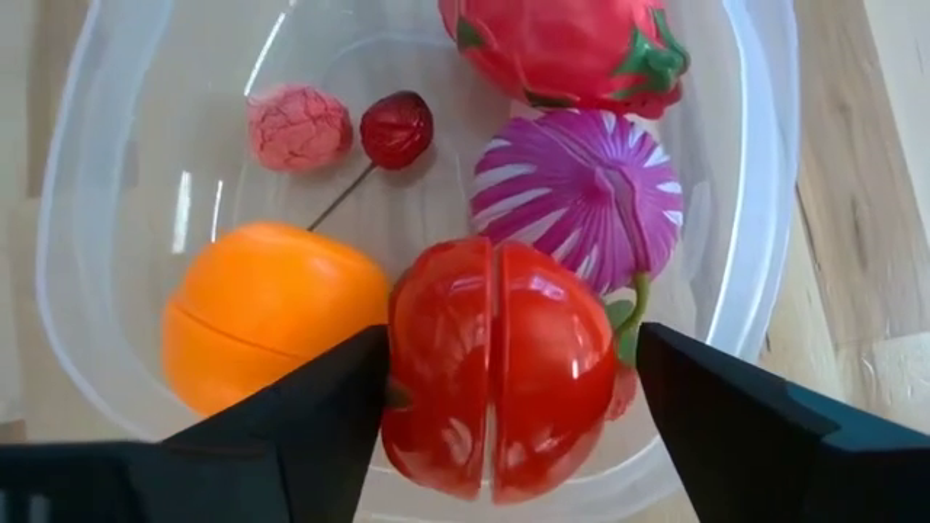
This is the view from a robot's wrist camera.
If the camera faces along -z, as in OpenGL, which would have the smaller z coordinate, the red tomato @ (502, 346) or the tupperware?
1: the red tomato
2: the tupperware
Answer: 2: the tupperware
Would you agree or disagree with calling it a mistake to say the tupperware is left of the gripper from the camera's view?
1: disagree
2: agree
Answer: 1: disagree
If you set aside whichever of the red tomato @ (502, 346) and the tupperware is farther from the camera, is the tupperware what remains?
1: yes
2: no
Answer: 2: no
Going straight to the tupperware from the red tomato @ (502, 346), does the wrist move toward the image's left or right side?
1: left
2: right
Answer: 1: left
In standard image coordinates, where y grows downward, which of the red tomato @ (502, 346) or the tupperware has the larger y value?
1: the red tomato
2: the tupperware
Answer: 1: the red tomato
